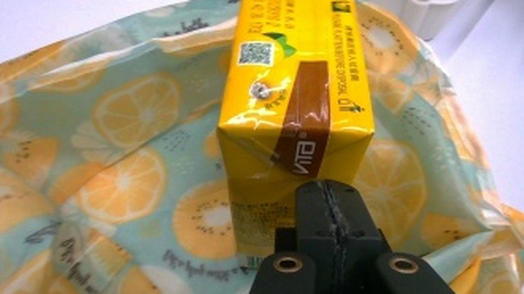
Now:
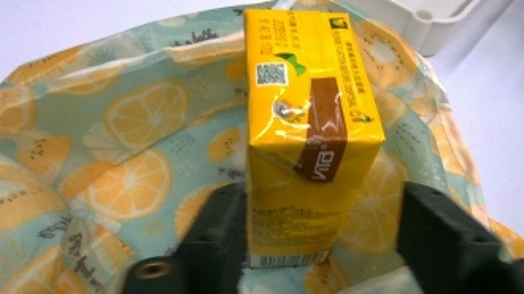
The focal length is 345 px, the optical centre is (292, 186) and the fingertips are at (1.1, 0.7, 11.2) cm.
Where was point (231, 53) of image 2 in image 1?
[224, 41]
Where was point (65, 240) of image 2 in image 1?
[56, 246]
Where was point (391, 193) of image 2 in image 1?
[402, 181]
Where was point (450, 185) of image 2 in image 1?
[460, 171]
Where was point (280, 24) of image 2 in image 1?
[275, 3]
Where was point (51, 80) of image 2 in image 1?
[33, 77]
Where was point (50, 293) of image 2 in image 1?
out of view
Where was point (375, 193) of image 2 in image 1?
[385, 182]
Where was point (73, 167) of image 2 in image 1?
[63, 170]
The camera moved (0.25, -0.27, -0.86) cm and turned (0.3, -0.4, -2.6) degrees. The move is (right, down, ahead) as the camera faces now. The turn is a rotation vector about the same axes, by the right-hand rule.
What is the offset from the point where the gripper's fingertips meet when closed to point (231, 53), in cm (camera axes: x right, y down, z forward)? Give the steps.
Match in image 1: (224, 41)
Lens distortion: small
With the camera's turn undone = (224, 41) rotated by (-0.3, 0.4, 2.6) degrees = (233, 40)
Disparity in y = 40 - 53 = -13 px
Pixels from centre = 40 - 186 = -146 px
Depth = (focal length * move down - pixels from centre * move ahead) / disparity = (345 * (-0.27) - (-146) * (-0.86)) / (-13) = (-93.15 - 125.56) / (-13) = -218.71 / (-13) = 16.8 cm
Right of the camera = (x - centre x) * depth / focal length = (231 - 292) * 16.8 / 345 = -3.0 cm
Down from the camera = (y - centre y) * depth / focal length = (53 - 186) * 16.8 / 345 = -6.5 cm
From the fingertips = (right, down, depth) - fingertips = (-3.0, -6.5, 16.8) - (1.1, 0.7, 11.2) = (-4.1, -7.2, 5.6) cm
Between the fingers? no
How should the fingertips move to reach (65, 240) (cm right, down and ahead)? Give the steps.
Match in image 1: (56, 246)
Lens distortion: small
With the camera's turn undone = (56, 246) rotated by (-0.3, 0.4, 2.6) degrees = (57, 237)
Disparity in x = 57 - 65 = -8 px, too small to triangulate
Depth: about 13.6 cm
Right of the camera = (x - centre x) * depth / focal length = (65 - 292) * 13.6 / 345 = -8.9 cm
Down from the camera = (y - centre y) * depth / focal length = (240 - 186) * 13.6 / 345 = 2.1 cm
From the fingertips = (right, down, depth) - fingertips = (-8.9, 2.1, 13.6) - (1.1, 0.7, 11.2) = (-10.0, 1.4, 2.4) cm
Between the fingers? no
